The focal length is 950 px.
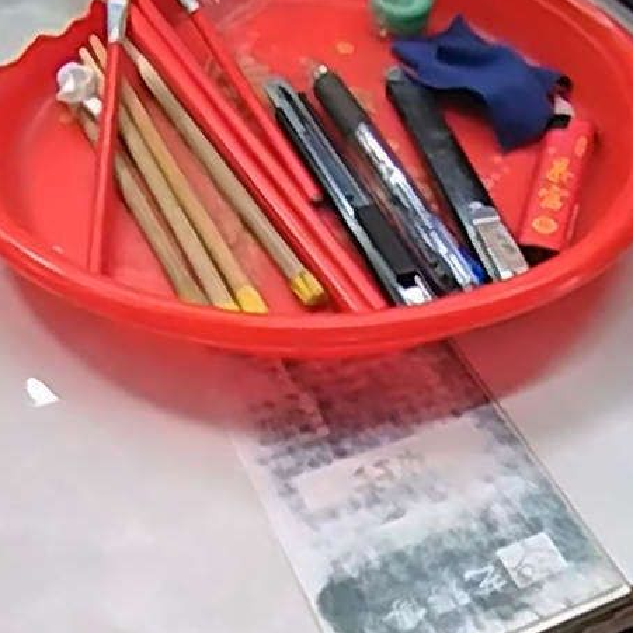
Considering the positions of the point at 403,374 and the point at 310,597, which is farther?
the point at 403,374

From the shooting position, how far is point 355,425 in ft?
0.93

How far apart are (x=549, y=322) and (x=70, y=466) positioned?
0.522ft

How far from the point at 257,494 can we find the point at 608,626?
0.10m

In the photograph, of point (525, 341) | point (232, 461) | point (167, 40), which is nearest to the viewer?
point (232, 461)

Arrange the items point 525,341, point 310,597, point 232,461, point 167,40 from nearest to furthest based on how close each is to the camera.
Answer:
point 310,597
point 232,461
point 525,341
point 167,40

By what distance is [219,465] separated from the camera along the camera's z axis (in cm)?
27.4

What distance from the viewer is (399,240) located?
0.32 meters

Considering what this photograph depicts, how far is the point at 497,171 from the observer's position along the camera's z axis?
362 mm

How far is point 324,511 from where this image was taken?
263mm

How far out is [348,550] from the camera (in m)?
0.25

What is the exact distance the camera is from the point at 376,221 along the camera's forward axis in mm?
327

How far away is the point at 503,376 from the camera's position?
0.30 m

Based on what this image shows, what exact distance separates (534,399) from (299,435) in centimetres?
7.4

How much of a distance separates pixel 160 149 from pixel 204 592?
0.587 ft

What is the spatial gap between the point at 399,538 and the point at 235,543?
1.78 inches

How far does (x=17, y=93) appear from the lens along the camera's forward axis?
37.0 cm

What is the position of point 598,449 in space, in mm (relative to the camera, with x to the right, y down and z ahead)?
(84, 40, 281)

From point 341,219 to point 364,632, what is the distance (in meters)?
0.15

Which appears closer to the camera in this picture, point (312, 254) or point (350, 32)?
point (312, 254)

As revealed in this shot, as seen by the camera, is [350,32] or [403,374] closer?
[403,374]

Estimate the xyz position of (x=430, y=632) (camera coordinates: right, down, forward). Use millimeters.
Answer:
(29, 81, 239)

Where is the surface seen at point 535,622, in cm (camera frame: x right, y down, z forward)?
(5.7, 8.0, 24.2)
